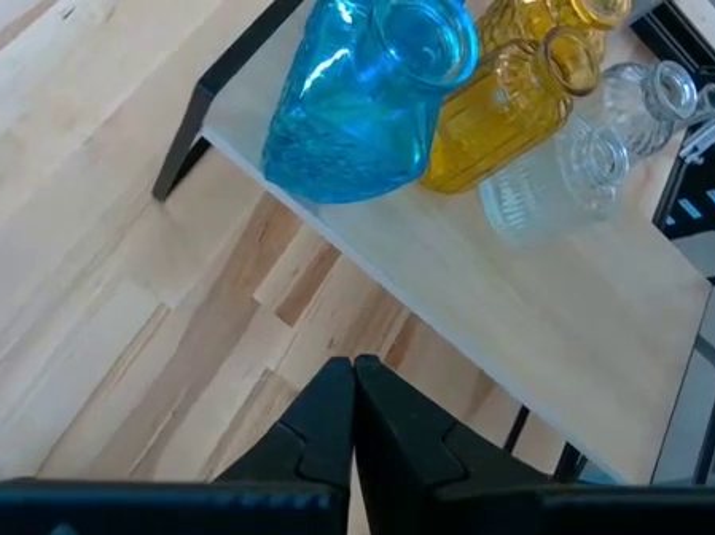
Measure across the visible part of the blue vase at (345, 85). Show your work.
True span ~ 6.5 cm
Endpoints: (292, 66), (435, 119)
Span in the image = sqrt((435 - 292)**2 + (119 - 66)**2) = 153 px
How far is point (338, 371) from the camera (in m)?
0.10
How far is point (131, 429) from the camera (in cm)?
38.3
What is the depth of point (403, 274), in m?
0.32
